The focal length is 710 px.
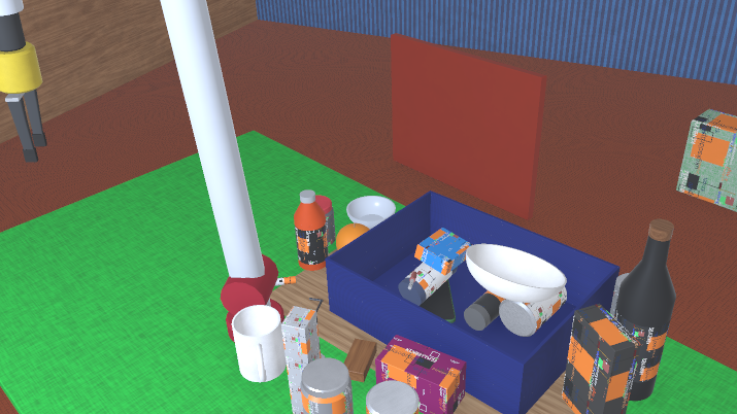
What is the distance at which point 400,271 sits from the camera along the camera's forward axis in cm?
140.1

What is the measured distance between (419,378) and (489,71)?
1980 millimetres

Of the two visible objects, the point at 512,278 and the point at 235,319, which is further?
the point at 512,278

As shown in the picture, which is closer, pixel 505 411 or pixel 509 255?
pixel 505 411

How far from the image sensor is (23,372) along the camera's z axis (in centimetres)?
120.2

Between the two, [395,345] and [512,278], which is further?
[512,278]

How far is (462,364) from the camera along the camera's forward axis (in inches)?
42.60

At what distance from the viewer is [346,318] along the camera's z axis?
50.46 inches

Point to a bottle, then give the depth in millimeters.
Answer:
[310, 233], 1369 millimeters

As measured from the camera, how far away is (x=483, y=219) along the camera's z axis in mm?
1359

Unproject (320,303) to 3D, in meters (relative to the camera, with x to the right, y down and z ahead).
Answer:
(-0.091, 0.180, 1.324)

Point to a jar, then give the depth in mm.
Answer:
[328,408], 970 mm

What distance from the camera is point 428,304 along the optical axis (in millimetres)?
1301

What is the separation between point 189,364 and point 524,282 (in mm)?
594

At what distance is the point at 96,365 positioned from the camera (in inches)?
47.68

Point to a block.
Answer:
[360,358]

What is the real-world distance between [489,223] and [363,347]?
352mm

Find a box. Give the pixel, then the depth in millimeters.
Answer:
[442,250], 1273 millimeters

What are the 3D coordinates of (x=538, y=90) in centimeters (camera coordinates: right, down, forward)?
(64.2, -44.2, 269.2)

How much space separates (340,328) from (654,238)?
55.5 centimetres

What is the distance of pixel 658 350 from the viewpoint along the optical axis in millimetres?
1058
